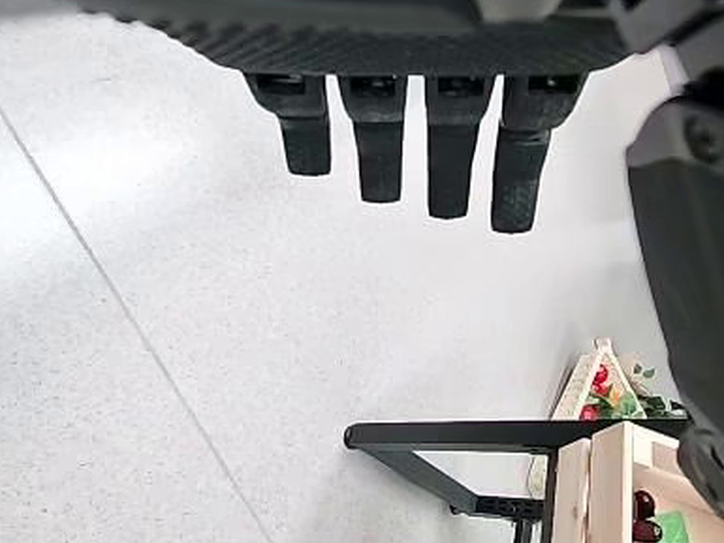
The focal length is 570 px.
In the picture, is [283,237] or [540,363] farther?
[540,363]

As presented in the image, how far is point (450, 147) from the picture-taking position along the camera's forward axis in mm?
153

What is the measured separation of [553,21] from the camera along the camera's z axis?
0.216ft

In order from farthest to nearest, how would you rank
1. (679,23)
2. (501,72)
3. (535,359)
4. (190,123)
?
(535,359) → (190,123) → (501,72) → (679,23)

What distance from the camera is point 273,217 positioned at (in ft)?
2.589

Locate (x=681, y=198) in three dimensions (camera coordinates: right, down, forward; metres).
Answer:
(0.041, -0.009, 0.069)

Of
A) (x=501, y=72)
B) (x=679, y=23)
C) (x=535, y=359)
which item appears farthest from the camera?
(x=535, y=359)

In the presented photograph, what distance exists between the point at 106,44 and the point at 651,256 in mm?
711

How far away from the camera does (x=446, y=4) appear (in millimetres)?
62

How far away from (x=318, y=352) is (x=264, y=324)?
3.83 inches

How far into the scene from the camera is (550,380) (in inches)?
51.14

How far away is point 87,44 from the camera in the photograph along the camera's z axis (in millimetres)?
641

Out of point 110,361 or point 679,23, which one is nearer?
point 679,23

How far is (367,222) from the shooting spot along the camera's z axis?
3.055 feet

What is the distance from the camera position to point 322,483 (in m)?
0.755

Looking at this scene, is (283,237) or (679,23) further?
(283,237)

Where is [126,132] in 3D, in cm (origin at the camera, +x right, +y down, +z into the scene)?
(-26.2, -15.8, 65.7)

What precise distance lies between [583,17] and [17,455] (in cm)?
59.4

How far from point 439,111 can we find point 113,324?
560 mm

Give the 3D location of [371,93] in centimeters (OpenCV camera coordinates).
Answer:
(0.2, -4.0, 12.6)

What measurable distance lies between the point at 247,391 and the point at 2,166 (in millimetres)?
345

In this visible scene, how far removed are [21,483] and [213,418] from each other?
0.190 meters

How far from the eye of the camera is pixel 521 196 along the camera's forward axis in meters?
0.155
